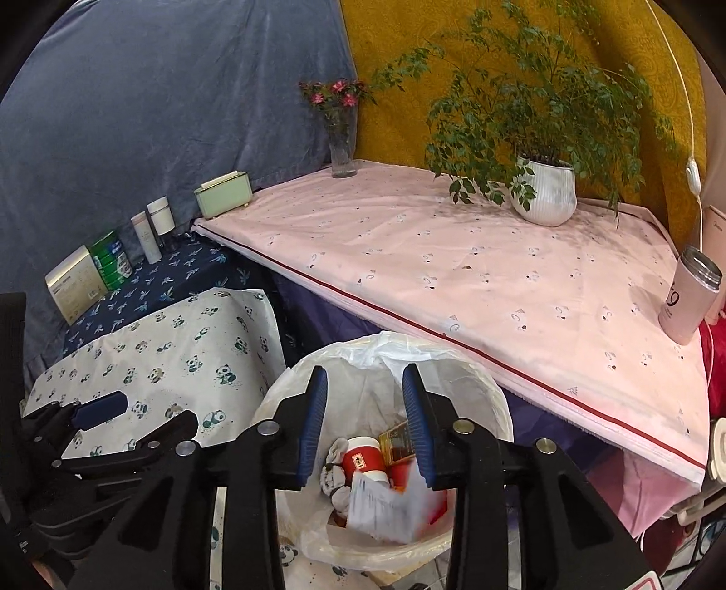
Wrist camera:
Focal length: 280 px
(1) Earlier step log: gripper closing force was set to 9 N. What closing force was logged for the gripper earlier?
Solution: The gripper closing force was set to 9 N.
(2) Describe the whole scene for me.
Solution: Black gripper jaws with blue inner pads are over a bin with a pale plastic liner, with a few items inside. Around it are surfaces covered in patterned cloths, holding a leafy plant in a white pot, a vase of flowers, a tumbler and some small containers. Grey-blue and mustard fabric hangs behind.
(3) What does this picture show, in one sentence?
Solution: A gripper held above a lined bin, with cloth-covered surfaces, a potted plant and household items around it.
(4) distance from camera to the shared bin @ (495,400) (m)?
Solution: ~0.240 m
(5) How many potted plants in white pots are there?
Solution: Just one
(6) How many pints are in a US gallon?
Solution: 8 pints
(7) From where the camera sits, does the spot at pixel (554,200) lie nearer than the spot at pixel (426,297)?
Solution: no
